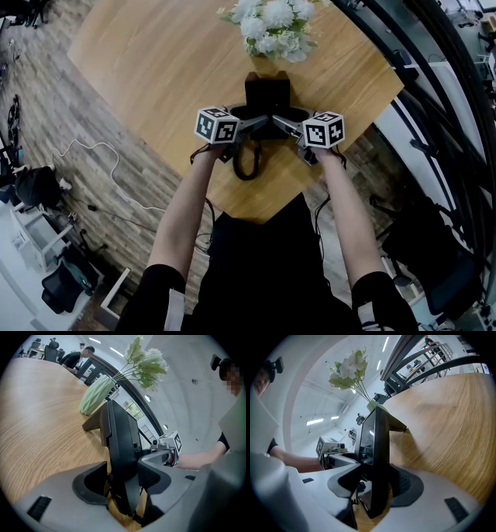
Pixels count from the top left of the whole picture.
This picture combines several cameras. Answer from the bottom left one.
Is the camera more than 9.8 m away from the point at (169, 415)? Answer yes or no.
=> no
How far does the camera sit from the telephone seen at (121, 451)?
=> 0.09 m
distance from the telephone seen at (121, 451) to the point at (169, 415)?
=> 5.92 m
